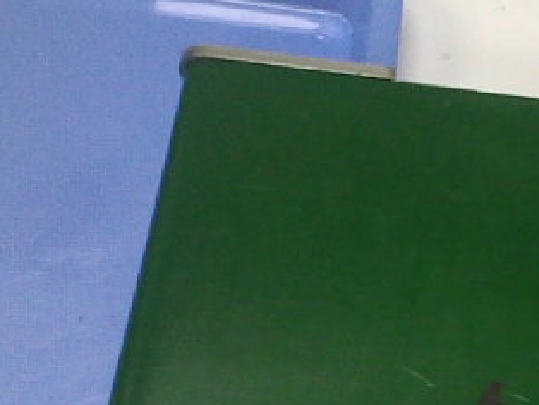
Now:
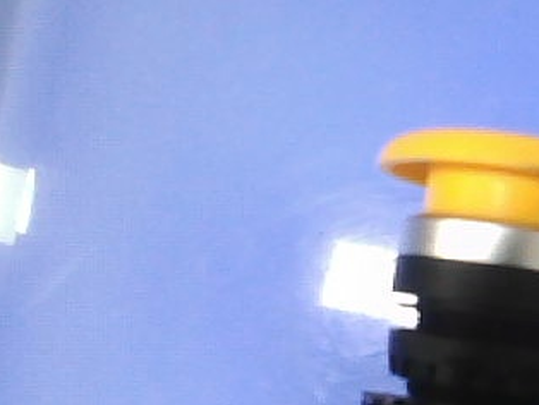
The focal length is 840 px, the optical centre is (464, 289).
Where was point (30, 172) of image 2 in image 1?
out of view
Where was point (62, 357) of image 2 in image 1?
out of view
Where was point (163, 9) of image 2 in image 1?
out of view
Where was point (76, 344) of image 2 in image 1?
out of view
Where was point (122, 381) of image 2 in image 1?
out of view
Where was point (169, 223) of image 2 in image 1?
out of view
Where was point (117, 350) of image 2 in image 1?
out of view
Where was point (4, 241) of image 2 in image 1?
out of view
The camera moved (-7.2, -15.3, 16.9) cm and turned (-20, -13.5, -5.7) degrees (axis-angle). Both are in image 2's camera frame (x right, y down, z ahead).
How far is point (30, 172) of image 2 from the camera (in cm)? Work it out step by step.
Same point in image 1: out of view, so can't triangulate
Estimated depth ≈ 19.5 cm
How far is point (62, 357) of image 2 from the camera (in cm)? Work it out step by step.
Same point in image 1: out of view, so can't triangulate
Estimated depth ≈ 19.2 cm
